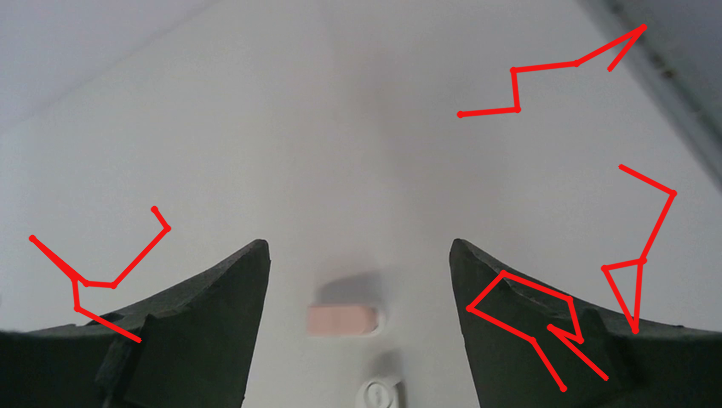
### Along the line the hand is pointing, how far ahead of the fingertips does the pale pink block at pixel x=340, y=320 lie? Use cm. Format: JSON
{"value_cm": 2.7}

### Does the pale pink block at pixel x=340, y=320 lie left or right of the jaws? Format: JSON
{"value": "left"}

